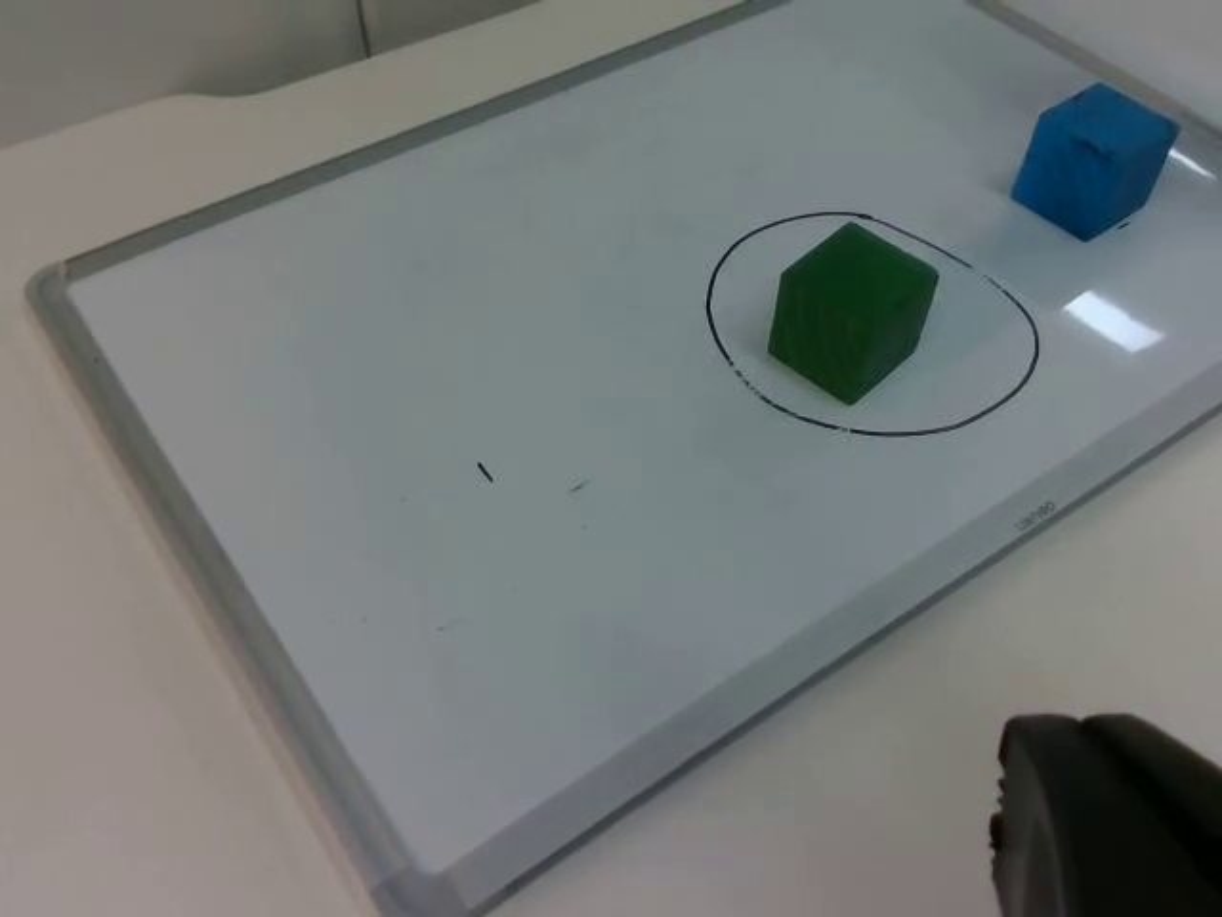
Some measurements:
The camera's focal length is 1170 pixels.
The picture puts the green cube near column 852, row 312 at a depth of 49 centimetres.
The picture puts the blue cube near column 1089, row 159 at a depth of 57 centimetres.
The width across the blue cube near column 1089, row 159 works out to 7 centimetres.
